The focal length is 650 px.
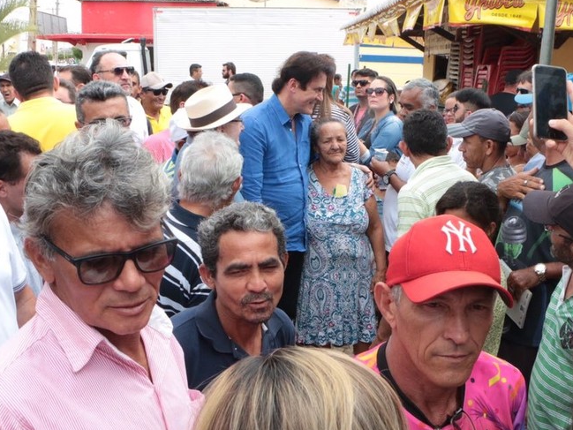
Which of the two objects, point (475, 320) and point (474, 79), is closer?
point (475, 320)

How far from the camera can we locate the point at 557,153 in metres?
3.51

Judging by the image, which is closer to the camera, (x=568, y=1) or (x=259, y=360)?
(x=259, y=360)

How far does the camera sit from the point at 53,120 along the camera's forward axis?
506 centimetres

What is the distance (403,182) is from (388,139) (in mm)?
2006

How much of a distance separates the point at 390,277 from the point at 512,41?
8.42 m

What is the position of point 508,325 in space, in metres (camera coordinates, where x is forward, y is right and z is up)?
(3.35, 1.17, -0.58)

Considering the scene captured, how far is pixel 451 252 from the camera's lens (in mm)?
1880

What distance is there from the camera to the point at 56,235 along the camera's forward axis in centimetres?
162

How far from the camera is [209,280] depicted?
2886mm

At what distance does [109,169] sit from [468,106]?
5.62m

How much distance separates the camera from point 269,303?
107 inches

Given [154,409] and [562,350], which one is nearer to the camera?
[154,409]

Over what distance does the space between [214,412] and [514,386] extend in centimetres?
117

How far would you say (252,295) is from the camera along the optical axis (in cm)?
267

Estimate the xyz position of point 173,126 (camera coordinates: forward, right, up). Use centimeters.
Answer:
(571, -97, 76)

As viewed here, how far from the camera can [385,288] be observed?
81.1 inches

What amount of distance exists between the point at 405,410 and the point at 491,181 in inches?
97.0

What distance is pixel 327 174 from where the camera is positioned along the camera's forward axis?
463 cm

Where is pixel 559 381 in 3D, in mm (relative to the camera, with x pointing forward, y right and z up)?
(2284, 983, -602)

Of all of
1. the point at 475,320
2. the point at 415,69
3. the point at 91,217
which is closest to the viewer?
the point at 91,217

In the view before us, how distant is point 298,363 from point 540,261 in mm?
2413

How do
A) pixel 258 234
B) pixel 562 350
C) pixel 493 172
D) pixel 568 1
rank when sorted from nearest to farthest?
pixel 562 350
pixel 258 234
pixel 493 172
pixel 568 1
